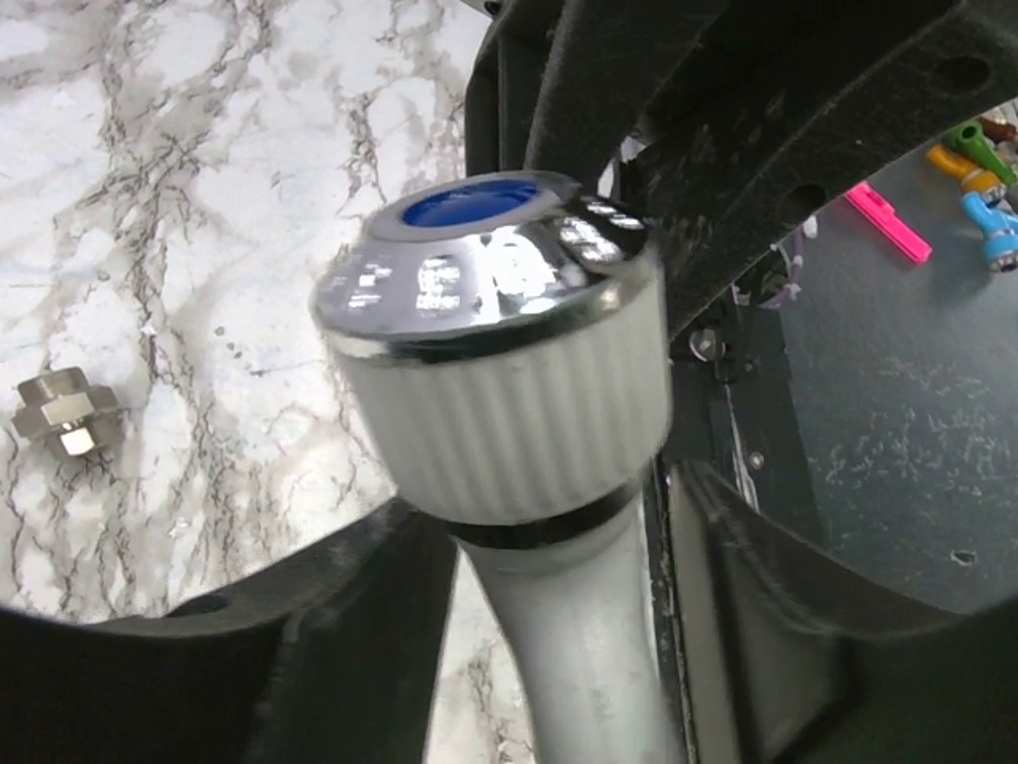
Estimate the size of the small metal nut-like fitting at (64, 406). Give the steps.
True size ~ 4.4 cm
Opposite edges: (62, 370), (69, 457)
Size in pixels = sqrt((69 - 62)**2 + (457 - 370)**2) = 87 px
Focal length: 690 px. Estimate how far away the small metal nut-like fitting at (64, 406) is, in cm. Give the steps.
Distance = focal length * true size / size in pixels = 690 * 4.4 / 87 = 34.9 cm
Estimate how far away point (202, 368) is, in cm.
40.5
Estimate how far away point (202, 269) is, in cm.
42.9
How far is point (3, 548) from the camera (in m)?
0.336
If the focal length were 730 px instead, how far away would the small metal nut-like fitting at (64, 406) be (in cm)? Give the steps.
Distance = focal length * true size / size in pixels = 730 * 4.4 / 87 = 36.9 cm
